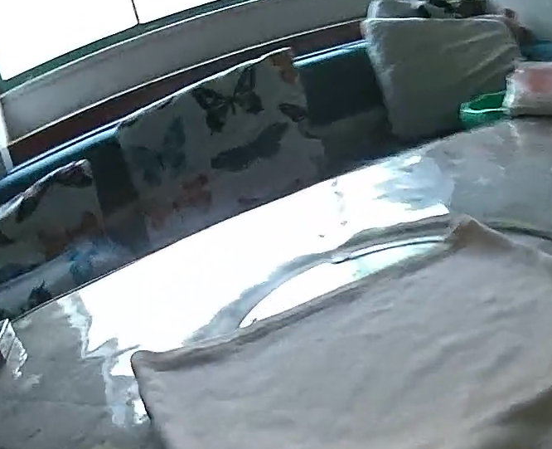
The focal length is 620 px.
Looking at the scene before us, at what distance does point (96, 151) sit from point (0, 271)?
472 mm

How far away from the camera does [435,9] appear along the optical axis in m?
2.258

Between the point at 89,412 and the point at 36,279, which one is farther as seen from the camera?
the point at 36,279

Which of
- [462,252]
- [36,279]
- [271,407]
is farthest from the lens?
[36,279]

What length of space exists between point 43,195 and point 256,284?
1.478m

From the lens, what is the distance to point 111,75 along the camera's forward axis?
8.510ft

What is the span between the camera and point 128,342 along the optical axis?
48.7cm

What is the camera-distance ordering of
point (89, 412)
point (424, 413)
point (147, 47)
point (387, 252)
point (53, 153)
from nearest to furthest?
point (424, 413) → point (89, 412) → point (387, 252) → point (53, 153) → point (147, 47)

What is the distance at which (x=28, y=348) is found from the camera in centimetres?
55.6

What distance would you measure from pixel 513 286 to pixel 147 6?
2.697 metres

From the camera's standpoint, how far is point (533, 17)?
2.352 meters

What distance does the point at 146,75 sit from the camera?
2638mm

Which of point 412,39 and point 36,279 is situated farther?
point 412,39

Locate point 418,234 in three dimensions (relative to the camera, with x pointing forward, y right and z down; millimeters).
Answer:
(511, 118, 7)

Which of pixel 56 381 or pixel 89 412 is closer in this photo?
pixel 89 412

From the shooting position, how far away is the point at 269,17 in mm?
2783

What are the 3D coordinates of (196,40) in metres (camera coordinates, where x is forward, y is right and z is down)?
(2.692, -0.380, -0.835)

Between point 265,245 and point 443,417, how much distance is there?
0.329 m

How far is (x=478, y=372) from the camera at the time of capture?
0.310 m

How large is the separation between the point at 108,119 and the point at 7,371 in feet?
6.084

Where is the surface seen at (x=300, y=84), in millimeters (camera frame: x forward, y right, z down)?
(2017, 65, -465)

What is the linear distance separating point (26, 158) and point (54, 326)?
1746mm

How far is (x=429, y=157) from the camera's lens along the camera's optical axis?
71.8 centimetres
